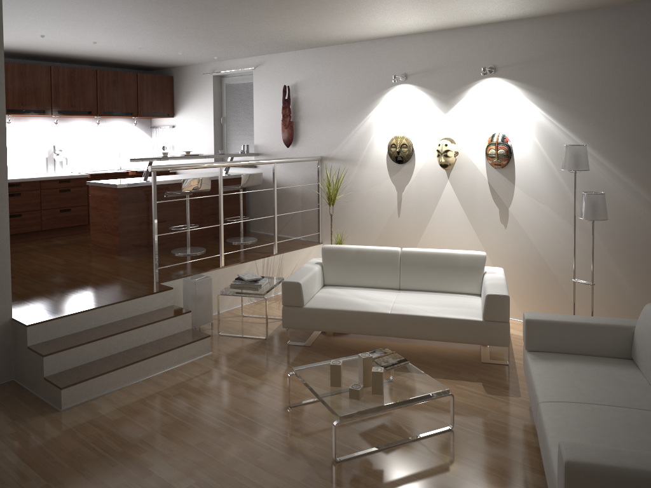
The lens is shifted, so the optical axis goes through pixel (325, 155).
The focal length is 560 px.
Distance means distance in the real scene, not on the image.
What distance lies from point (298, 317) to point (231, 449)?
56.6 inches

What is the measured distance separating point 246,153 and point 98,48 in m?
2.18

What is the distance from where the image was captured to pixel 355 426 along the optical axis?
3.36 m

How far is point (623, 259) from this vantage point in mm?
4624

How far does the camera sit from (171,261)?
19.1 feet

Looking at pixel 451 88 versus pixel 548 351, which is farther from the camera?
pixel 451 88

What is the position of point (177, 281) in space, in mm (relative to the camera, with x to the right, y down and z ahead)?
(-1370, 1171, 5138)

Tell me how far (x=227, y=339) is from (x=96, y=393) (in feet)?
4.11

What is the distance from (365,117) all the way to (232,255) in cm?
211

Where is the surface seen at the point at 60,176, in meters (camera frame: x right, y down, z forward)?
(-3.44, 0.28, 7.23)

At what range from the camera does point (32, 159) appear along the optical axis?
24.9ft

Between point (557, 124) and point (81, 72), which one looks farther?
point (81, 72)

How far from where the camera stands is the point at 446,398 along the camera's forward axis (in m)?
3.71

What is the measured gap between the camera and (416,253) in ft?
16.1

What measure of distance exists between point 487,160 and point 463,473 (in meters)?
3.03

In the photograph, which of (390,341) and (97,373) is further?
(390,341)

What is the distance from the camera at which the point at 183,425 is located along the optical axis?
3.40 metres

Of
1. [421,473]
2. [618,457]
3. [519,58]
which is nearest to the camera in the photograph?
[618,457]

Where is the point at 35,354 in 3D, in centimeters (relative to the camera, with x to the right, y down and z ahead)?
(-199, 137, 382)

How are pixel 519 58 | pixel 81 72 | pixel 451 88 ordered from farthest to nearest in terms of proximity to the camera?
pixel 81 72 → pixel 451 88 → pixel 519 58

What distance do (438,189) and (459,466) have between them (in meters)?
3.07

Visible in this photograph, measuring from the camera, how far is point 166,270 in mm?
5431

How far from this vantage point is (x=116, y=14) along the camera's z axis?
4.75m
